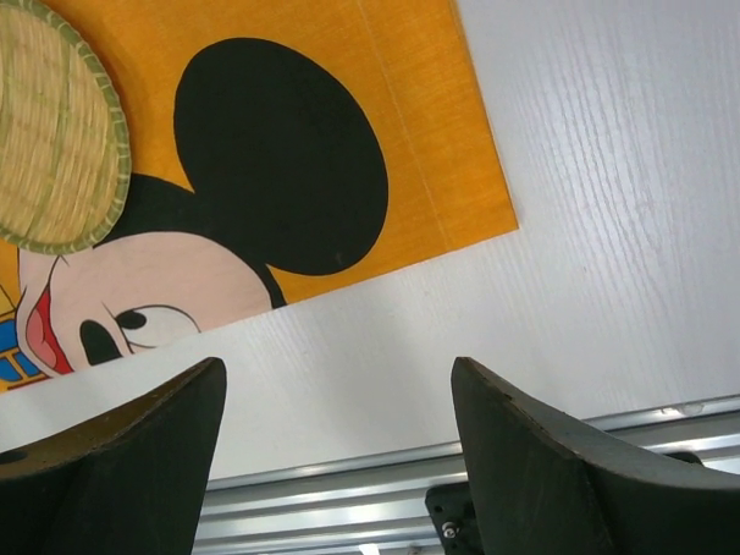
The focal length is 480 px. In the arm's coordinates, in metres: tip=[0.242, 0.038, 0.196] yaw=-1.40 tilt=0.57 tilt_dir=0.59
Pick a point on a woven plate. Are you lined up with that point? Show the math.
Woven plate: pixel (27, 124)
Where the gripper would land: (411, 234)
Gap right in the image ≈ -0.284 m
Gap up in the image ≈ 0.067 m
Image right, in the arm's axes = (cos(yaw), sin(yaw)) = (cos(-1.40), sin(-1.40)) = (0.170, -0.985)
Image up, in the arm's axes = (-sin(yaw), cos(yaw)) = (0.985, 0.170)
Move = gap right · image right + gap up · image up = -0.284 · (0.170, -0.985) + 0.067 · (0.985, 0.170) = (0.018, 0.291) m
New position = tip + move = (0.242, 0.038) + (0.018, 0.291) = (0.260, 0.329) m
Length of the move = √(0.018² + 0.291²) = 0.292 m
Lined up (within 0.02 m)? 0.292 ≥ 0.02, so no
